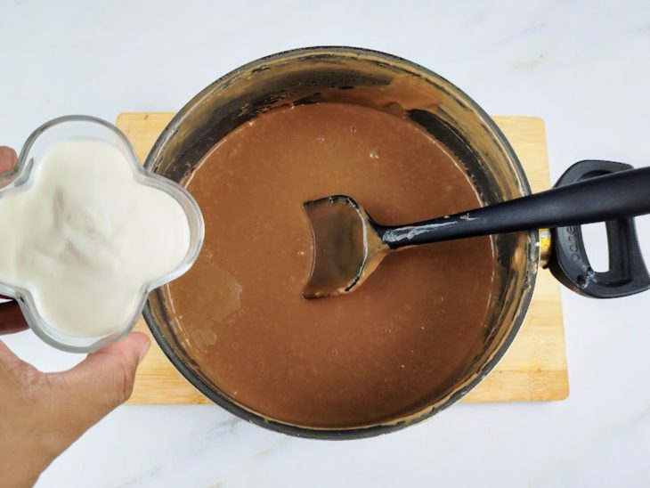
Operator: what length is the wooden cutting board
Roughly is fine. Use a full sentence.
Robot: The real-world length of the wooden cutting board comes to approximately 27 centimeters.
Operator: Please work out how wide the pot rim is. Roughly is fine. Use a full sentence.
Robot: The width of the pot rim is 21 centimeters.
Operator: Is the width of the wooden cutting board above 30 centimeters?
Robot: No
Operator: How broad is the spatula head? Roughly is fine. Use a full sentence.
Robot: A grasp on the spatula head requires a jaw opening of about 6 centimeters.
